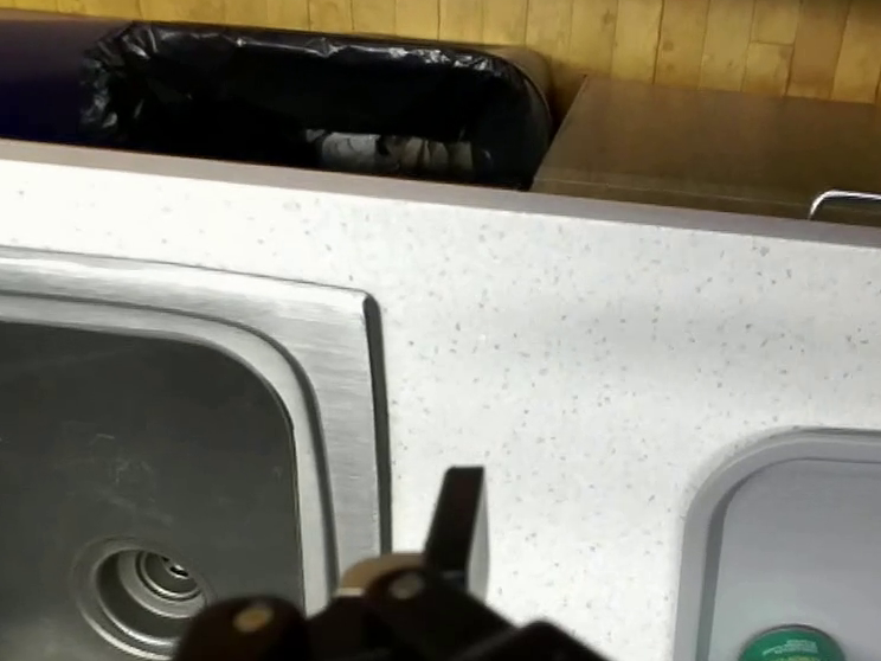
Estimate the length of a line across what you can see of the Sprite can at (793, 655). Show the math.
True span: about 5.4 cm
Edges: (739, 655), (844, 655)
Span in pixels = 844 - 739 = 105 px
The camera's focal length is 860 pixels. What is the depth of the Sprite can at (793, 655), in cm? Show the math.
Depth = focal length * true span / span in pixels = 860 * 5.4 / 105 = 44.2 cm
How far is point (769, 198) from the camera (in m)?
0.555
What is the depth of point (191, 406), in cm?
57.9
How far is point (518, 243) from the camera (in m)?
0.376
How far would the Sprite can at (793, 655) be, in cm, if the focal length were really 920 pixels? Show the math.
Depth = focal length * true span / span in pixels = 920 * 5.4 / 105 = 47.3 cm
